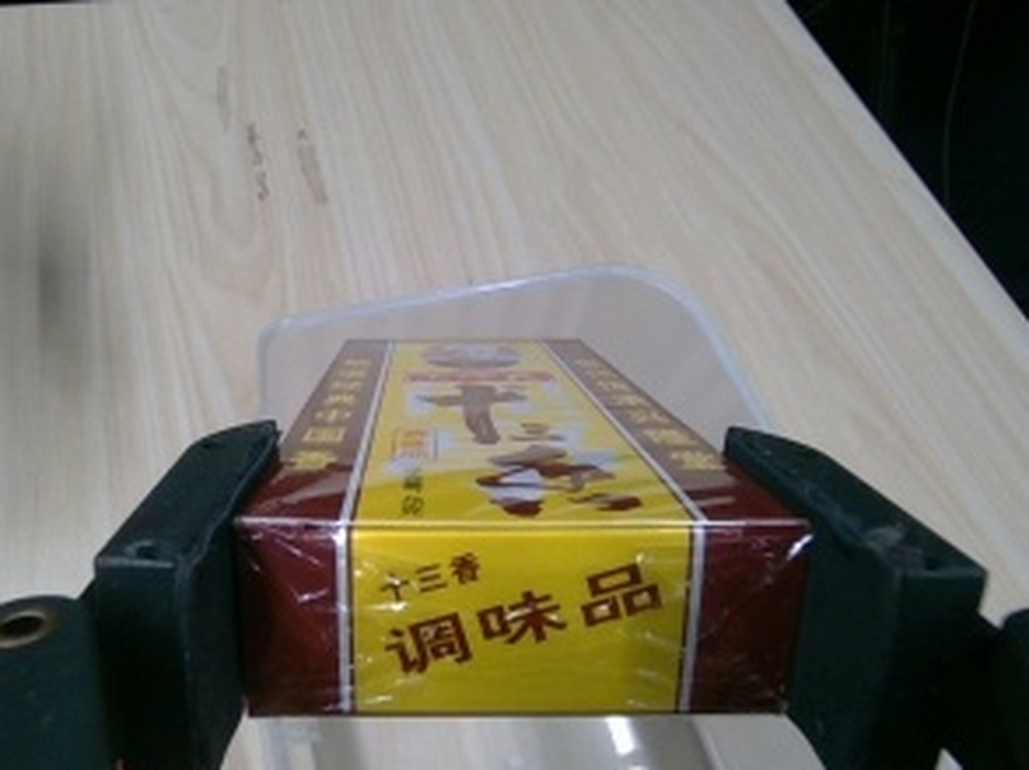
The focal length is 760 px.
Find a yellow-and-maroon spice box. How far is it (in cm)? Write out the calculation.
Pixel: (519, 554)
Opposite edges: (239, 526), (806, 526)
Size in the image = 806 - 239 = 567 px
Actual size ≈ 5.7 cm
Distance from the camera = focal length * actual size / size in the image = 760 * 5.7 / 567 = 7.6 cm
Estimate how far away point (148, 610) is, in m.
0.067
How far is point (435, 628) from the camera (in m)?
0.078
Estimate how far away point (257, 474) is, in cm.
8.8
